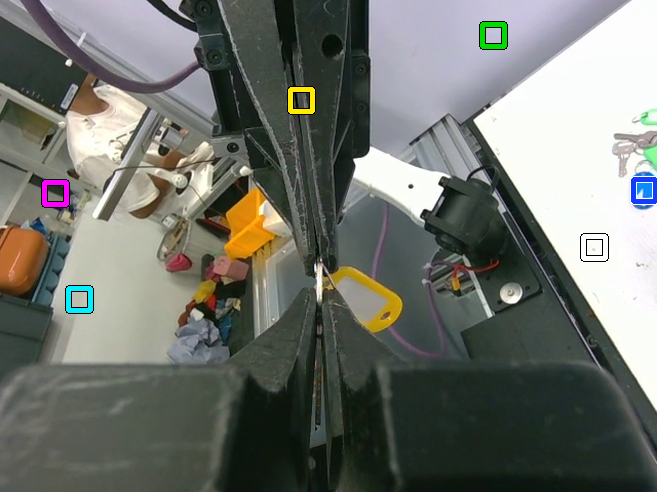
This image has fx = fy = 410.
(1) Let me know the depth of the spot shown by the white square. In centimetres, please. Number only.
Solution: 48.9
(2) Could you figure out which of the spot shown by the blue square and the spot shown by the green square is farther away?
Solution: spot shown by the green square
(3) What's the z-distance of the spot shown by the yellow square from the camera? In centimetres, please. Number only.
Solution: 15.1
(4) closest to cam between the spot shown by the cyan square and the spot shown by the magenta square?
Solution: spot shown by the cyan square
